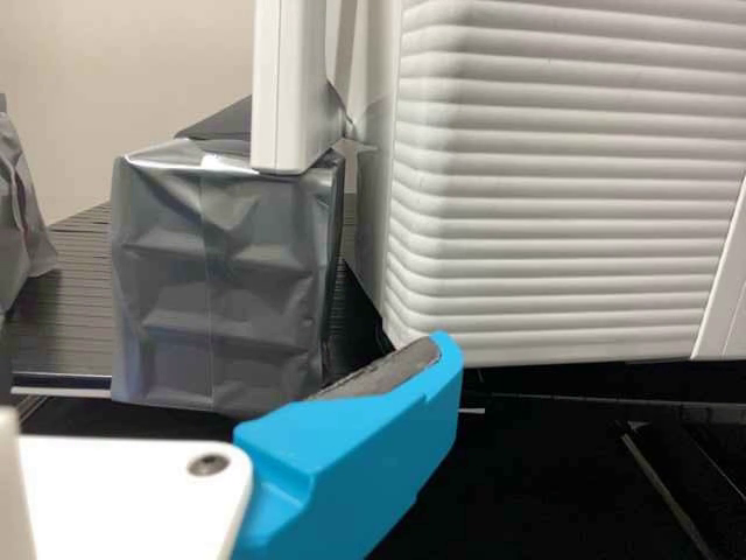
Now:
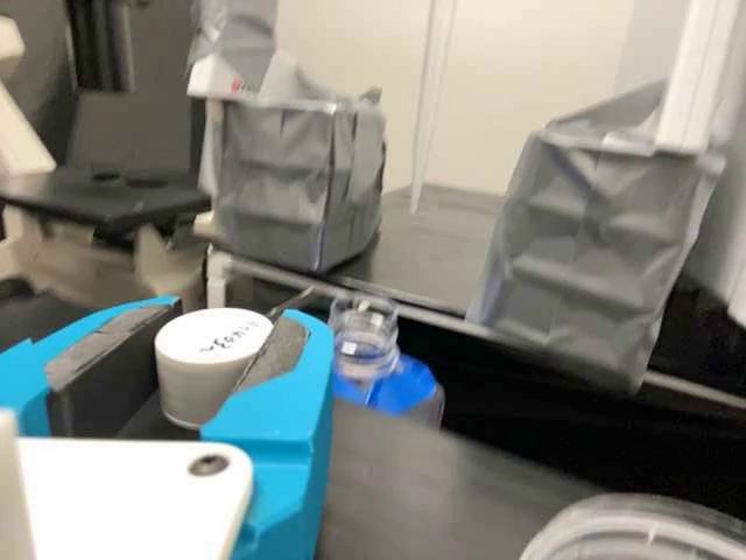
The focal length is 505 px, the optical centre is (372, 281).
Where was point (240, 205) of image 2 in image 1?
out of view
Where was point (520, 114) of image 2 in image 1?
hidden
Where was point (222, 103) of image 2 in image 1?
out of view
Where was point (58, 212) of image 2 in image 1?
out of view
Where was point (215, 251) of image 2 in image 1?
out of view
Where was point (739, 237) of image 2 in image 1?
[382, 250]
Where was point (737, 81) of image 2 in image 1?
[366, 76]
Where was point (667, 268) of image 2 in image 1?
[309, 300]
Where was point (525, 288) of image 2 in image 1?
[168, 348]
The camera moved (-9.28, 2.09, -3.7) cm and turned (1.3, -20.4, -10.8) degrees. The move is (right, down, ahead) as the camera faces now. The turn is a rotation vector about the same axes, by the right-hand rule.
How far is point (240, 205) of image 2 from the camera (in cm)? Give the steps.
In image 1: out of view, so can't triangulate
Depth by eye ≈ 36.3 cm
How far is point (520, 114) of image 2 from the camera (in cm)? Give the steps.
In image 1: hidden, so can't triangulate
Depth by eye ≈ 78.6 cm
